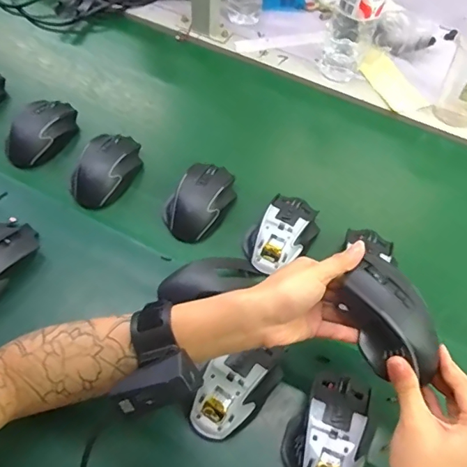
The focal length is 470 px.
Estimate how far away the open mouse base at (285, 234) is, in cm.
57.7
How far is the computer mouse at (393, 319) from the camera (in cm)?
40.1
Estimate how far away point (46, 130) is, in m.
0.642
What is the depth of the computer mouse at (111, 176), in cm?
62.3
